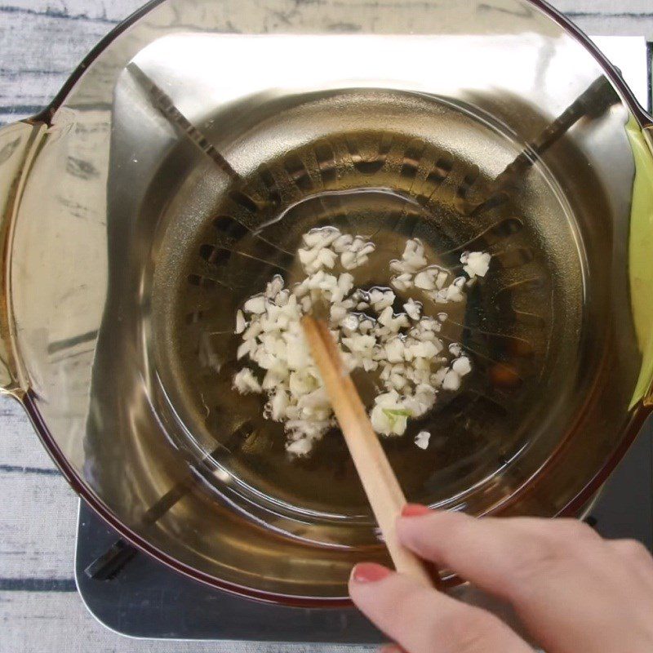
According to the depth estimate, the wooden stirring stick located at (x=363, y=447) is 42 centimeters from the camera.
